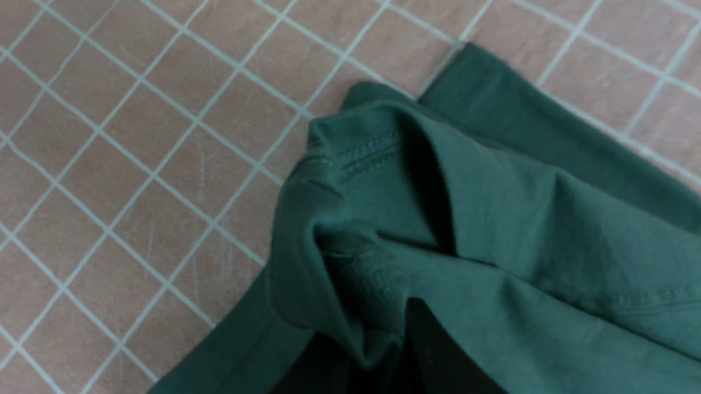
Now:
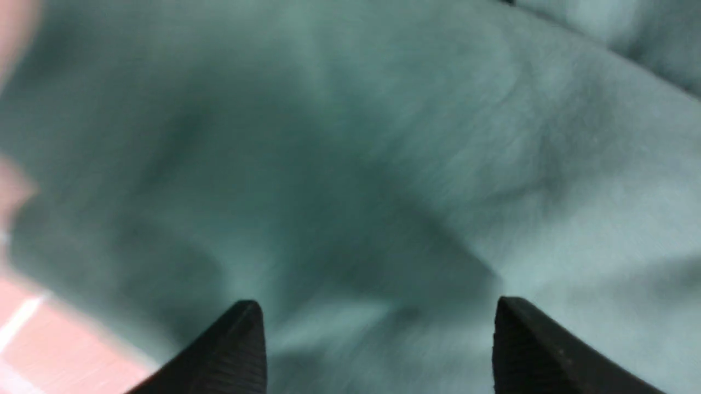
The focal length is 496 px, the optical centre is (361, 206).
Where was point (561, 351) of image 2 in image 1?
on the gripper
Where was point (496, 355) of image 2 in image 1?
on the gripper
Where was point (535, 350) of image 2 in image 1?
on the gripper
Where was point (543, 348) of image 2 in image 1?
on the gripper
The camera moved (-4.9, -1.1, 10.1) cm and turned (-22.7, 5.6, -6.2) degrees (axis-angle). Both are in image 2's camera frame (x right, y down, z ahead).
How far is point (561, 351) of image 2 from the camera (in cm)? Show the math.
Match in image 1: it moves with the camera, so can't triangulate
Depth by eye ≈ 8.8 cm
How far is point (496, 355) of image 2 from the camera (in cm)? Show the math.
Match in image 1: it moves with the camera, so can't triangulate
Depth by eye ≈ 11.5 cm
